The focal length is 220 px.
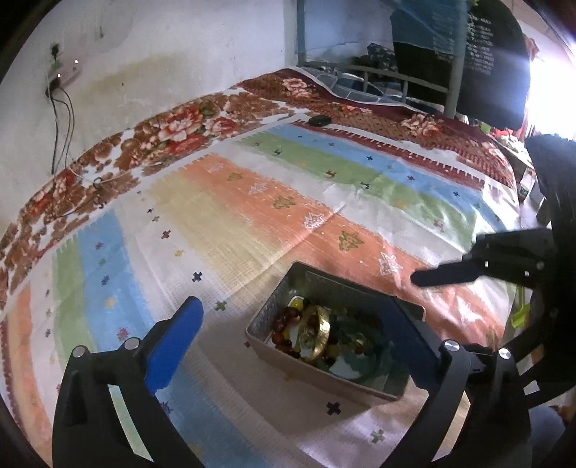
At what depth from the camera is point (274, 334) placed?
8.61 inches

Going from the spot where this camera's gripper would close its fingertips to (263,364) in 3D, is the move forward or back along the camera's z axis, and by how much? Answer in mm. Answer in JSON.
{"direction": "forward", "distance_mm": 73}

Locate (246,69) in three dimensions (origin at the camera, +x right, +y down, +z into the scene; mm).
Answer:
(-224, -830, 840)

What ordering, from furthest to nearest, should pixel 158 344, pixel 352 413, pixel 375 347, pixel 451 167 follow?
pixel 451 167
pixel 375 347
pixel 352 413
pixel 158 344

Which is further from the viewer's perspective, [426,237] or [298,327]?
[426,237]

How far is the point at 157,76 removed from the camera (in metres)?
0.592

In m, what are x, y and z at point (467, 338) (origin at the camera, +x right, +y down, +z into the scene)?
(0.222, 0.128, 0.191)

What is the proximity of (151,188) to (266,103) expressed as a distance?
604 mm

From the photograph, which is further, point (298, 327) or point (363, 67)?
point (363, 67)

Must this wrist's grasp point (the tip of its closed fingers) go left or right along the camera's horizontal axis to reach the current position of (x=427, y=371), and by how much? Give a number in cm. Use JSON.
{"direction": "right", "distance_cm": 5.1}

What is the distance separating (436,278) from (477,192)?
0.425m

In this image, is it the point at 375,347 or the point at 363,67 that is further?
the point at 363,67

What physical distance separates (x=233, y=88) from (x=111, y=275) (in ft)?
2.821

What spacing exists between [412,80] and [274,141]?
67.3 cm

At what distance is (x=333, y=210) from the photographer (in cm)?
36.6

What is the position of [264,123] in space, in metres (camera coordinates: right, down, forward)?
(-0.098, -0.408, 0.709)

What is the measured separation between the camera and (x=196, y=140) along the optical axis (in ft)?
2.065

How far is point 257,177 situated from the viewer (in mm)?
448

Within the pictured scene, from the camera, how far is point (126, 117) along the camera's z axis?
0.604 m

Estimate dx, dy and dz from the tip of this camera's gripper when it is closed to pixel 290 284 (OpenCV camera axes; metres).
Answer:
(-0.001, 0.014, 0.097)

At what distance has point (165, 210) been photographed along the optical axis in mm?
383

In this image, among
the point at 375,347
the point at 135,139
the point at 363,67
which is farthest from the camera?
the point at 363,67

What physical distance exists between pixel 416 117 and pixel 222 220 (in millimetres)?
756

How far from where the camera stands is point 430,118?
58.8cm

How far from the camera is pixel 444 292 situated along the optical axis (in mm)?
243

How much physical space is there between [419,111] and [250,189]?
785 mm

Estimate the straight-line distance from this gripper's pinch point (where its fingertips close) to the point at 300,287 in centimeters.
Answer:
11.6
